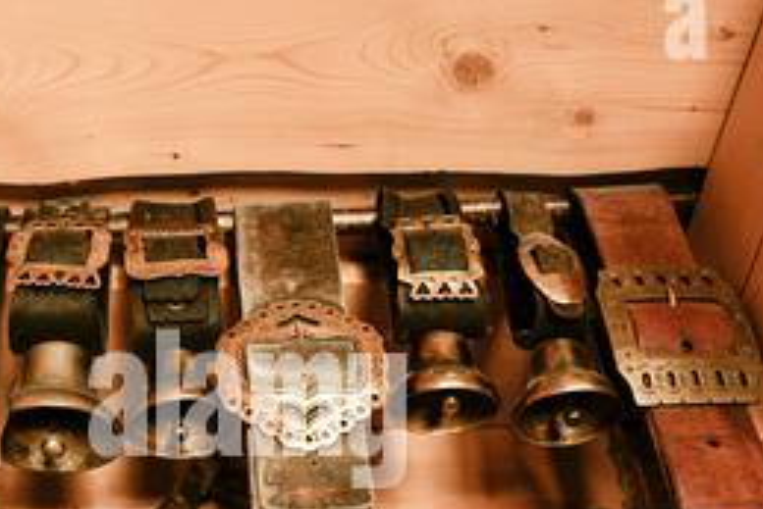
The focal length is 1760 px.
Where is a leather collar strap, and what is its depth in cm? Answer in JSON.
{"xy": [304, 422], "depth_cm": 128.2}
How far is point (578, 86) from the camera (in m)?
1.46
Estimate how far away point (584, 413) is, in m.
1.37
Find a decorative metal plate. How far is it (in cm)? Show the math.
Pixel: (301, 372)
Opposite edges: (216, 366), (384, 381)
Size in pixels = sqrt((384 - 216)^2 + (381 - 366)^2) = 169 px
True size ≈ 12.4 cm
Distance from the camera = focal length * true size / size in pixels = 1760 * 12.4 / 169 = 129.1 cm
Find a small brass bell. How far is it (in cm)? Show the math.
Pixel: (54, 413)
Opposite edges: (51, 472), (54, 342)
Size in pixels = sqrt((54 - 51)^2 + (472 - 342)^2) = 130 px
True size ≈ 9.8 cm
Distance from the camera = focal length * true size / size in pixels = 1760 * 9.8 / 130 = 132.7 cm
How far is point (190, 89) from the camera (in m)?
1.44
